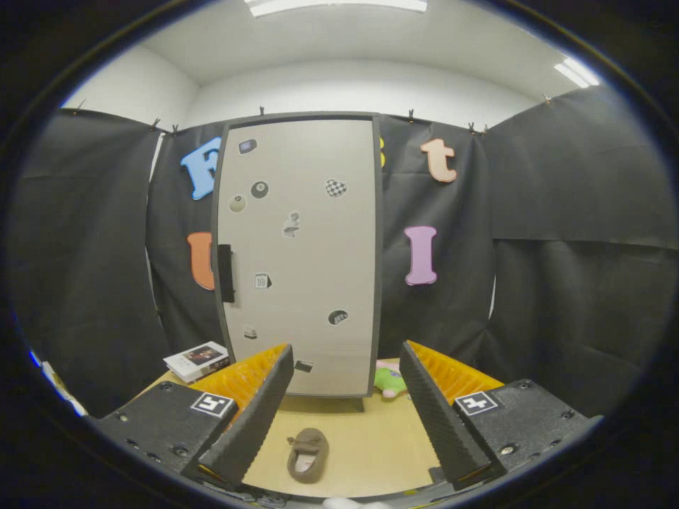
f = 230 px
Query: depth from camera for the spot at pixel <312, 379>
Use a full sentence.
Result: Measured from the camera, the spot at pixel <312, 379> is 0.483 m away.
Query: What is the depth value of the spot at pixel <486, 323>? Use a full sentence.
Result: In camera coordinates, the spot at pixel <486, 323> has a depth of 0.990 m.
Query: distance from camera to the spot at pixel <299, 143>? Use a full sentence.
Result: By my estimate, the spot at pixel <299, 143> is 0.446 m from the camera.
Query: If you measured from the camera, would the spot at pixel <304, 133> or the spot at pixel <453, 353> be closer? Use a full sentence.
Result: Of the spot at pixel <304, 133> and the spot at pixel <453, 353>, the shallower in depth is the spot at pixel <304, 133>.
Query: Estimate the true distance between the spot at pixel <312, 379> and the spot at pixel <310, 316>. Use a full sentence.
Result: The direct distance between the spot at pixel <312, 379> and the spot at pixel <310, 316> works out to 0.196 m.
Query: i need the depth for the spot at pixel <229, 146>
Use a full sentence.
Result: By my estimate, the spot at pixel <229, 146> is 0.446 m from the camera.
